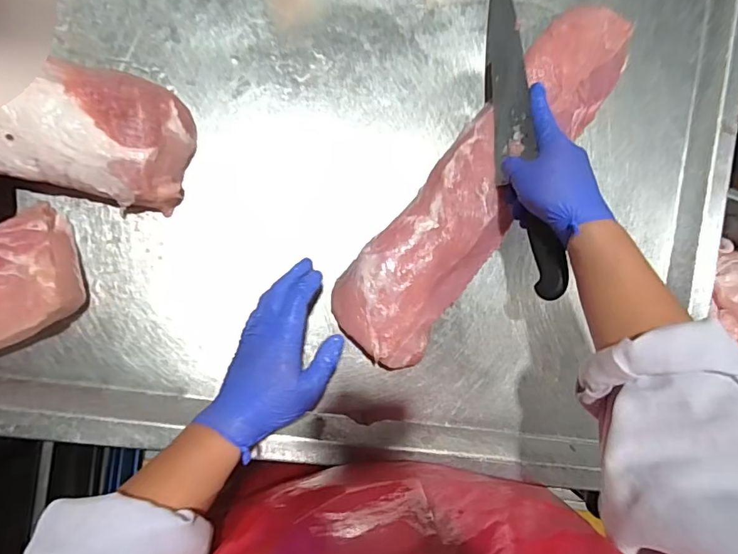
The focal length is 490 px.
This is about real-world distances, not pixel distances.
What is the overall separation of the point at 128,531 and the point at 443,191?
391 millimetres

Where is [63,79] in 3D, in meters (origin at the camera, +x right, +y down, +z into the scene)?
(-0.268, -0.173, 0.468)

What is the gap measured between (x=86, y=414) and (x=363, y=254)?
12.16 inches

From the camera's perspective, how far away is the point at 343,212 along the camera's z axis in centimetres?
54.5

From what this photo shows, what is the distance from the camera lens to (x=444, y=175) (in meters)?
0.505

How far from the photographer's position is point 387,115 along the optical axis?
54.5cm

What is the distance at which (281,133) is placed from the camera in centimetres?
53.5

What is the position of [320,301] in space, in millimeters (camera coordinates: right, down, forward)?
(-49, 27, 525)

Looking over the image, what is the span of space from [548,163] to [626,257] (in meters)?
0.109

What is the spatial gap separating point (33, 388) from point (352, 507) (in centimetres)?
34.3

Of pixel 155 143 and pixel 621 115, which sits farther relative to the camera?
pixel 621 115

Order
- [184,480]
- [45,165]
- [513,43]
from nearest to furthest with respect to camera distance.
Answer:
[184,480] < [45,165] < [513,43]

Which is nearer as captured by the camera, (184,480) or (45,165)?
(184,480)

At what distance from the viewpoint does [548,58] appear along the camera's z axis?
0.517 meters

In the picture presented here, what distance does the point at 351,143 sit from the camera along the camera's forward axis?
0.543 meters

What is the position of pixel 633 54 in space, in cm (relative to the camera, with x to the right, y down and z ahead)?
(30.8, -25.6, 56.1)

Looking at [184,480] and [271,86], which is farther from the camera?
[271,86]

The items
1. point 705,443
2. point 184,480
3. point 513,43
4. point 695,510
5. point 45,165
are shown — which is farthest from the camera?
point 513,43

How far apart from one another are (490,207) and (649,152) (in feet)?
0.769

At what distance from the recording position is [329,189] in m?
0.544

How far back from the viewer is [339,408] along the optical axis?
0.525 metres

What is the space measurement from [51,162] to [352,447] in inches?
15.10

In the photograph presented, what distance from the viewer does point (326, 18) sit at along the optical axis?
0.541 metres
